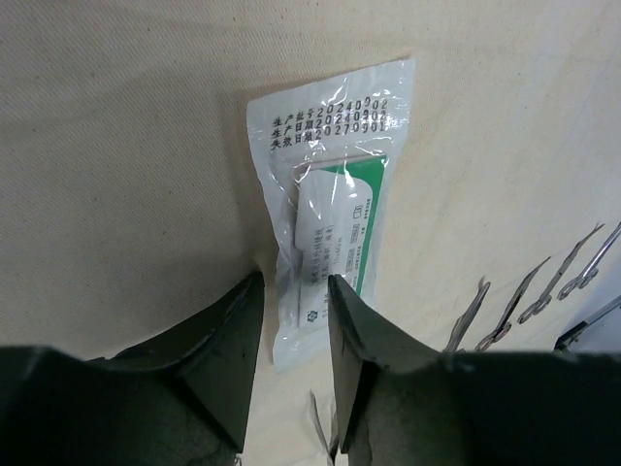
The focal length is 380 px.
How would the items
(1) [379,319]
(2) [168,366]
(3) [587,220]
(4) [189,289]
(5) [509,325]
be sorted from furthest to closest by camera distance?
(5) [509,325]
(3) [587,220]
(4) [189,289]
(1) [379,319]
(2) [168,366]

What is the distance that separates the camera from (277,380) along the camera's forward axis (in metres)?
0.201

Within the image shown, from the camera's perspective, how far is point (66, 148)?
0.087 meters

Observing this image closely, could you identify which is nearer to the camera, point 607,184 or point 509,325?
point 607,184

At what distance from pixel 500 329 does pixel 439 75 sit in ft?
1.077

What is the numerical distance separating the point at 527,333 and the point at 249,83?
0.482 m

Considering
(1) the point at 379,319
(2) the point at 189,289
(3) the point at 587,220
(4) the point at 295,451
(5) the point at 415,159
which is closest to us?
(1) the point at 379,319

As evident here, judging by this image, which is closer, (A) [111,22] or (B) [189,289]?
(A) [111,22]

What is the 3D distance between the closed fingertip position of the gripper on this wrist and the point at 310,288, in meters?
0.014

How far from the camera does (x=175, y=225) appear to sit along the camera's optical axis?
0.114 m

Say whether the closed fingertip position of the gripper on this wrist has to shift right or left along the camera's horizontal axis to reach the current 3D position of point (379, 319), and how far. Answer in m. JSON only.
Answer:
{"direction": "right", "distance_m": 0.023}

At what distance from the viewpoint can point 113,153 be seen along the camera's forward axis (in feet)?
0.306

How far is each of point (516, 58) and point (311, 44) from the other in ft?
0.316

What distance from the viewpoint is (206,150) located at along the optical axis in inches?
4.16

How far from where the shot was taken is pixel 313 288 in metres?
0.162

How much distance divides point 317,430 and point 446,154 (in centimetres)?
21.3

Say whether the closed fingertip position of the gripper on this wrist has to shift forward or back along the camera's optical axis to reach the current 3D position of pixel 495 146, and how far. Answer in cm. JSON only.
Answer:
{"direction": "forward", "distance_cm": 3.0}

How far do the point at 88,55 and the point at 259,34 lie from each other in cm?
3.9

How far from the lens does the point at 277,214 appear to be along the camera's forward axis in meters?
0.132

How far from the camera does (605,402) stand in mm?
30

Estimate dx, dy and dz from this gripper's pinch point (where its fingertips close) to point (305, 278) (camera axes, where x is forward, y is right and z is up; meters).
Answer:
(0.007, 0.004, 0.001)

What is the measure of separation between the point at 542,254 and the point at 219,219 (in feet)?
0.961

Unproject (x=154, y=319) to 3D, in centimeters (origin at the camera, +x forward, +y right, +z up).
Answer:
(13.2, -5.4, -2.9)

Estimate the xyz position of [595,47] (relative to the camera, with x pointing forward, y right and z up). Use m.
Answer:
(0.175, 0.133, 0.088)

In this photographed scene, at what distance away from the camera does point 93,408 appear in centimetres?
4.0

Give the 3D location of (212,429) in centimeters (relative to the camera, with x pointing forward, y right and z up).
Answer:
(7.5, -1.9, -3.8)
